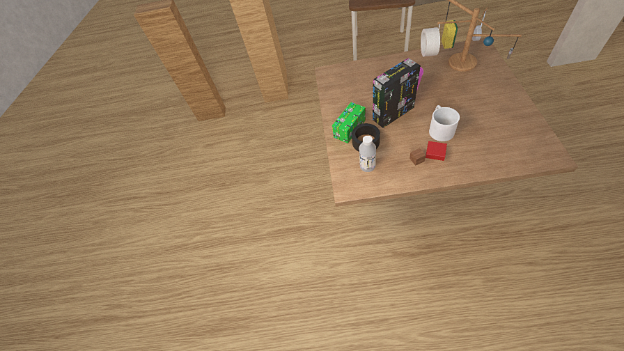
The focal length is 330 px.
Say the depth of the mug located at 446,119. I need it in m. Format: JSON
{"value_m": 1.20}
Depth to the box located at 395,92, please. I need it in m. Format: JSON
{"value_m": 1.14}
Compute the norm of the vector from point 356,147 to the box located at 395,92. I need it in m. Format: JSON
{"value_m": 0.23}
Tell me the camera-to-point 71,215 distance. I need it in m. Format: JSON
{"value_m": 2.14}
